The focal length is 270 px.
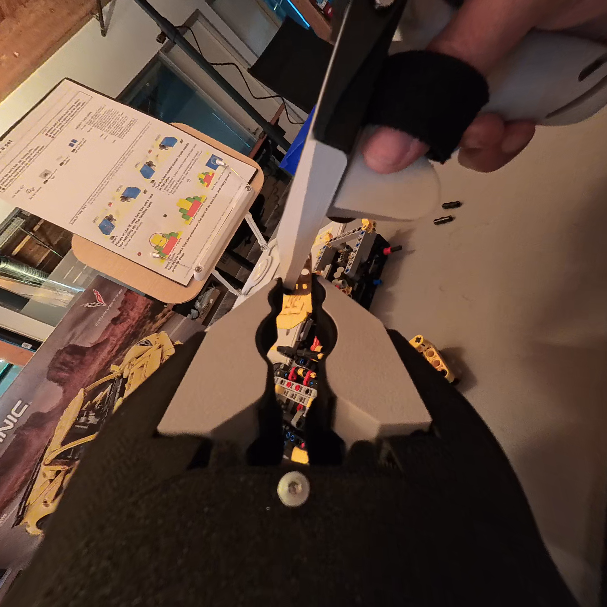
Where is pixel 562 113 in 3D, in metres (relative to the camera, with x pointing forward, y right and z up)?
(0.111, 0.106, 0.078)

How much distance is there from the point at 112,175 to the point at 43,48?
14.180 ft

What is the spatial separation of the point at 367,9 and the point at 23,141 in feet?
2.393

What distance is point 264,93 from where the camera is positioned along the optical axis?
4485mm

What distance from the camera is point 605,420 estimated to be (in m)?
0.117

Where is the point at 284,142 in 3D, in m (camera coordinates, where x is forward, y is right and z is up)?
(0.803, -0.060, 0.487)

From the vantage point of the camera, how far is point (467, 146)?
0.402 feet

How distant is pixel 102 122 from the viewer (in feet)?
1.719

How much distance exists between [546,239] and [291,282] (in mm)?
171

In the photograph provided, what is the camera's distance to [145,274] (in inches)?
18.59

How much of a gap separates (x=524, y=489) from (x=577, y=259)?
0.128m

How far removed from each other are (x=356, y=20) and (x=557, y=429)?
0.180 metres

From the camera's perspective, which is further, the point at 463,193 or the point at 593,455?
the point at 463,193

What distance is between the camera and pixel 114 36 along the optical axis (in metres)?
3.294

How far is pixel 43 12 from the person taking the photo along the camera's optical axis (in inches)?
114.32

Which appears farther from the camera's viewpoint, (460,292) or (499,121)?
(460,292)

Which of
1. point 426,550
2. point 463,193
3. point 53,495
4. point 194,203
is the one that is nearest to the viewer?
point 426,550

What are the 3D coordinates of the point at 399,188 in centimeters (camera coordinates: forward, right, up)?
(10.7, 3.8, 4.6)

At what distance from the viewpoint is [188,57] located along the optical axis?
3.847m

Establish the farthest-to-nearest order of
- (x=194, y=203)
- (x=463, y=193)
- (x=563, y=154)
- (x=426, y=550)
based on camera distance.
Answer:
(x=194, y=203) → (x=463, y=193) → (x=563, y=154) → (x=426, y=550)

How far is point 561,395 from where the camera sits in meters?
0.131

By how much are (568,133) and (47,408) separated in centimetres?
65.3

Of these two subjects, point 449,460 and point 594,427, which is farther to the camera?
point 594,427
